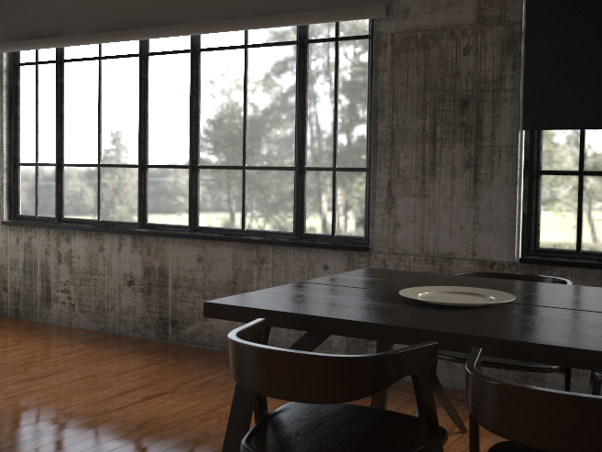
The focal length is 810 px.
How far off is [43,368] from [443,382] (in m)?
3.09

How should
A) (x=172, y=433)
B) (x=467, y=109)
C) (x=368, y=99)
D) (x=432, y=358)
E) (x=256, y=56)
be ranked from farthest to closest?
(x=256, y=56), (x=368, y=99), (x=467, y=109), (x=172, y=433), (x=432, y=358)

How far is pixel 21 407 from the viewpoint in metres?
5.34

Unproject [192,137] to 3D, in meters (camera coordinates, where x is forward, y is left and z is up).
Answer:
(7.23, 0.97, 0.79)

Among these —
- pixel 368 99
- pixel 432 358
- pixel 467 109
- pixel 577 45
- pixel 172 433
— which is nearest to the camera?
pixel 432 358

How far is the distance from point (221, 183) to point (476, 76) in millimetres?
2477

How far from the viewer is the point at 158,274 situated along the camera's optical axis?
7428mm

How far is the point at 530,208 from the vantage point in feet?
18.7

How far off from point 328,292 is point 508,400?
5.48 ft

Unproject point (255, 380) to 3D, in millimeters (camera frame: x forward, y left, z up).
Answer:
(2790, 157, -526)

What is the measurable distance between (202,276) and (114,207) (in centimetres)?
128

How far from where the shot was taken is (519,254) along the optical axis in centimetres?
578

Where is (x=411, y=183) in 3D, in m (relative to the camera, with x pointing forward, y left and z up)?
(6.08, -0.83, 0.32)

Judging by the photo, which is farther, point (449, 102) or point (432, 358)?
point (449, 102)

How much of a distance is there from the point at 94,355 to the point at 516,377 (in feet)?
11.3

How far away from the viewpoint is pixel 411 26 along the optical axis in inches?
237

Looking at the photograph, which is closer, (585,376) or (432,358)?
(432,358)

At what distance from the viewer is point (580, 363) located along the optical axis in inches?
108

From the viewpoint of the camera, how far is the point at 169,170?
743 cm

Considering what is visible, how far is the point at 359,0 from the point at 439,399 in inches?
122

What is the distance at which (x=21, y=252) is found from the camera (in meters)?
8.37

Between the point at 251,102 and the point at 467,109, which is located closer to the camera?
the point at 467,109

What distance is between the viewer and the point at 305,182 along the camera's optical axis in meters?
6.68
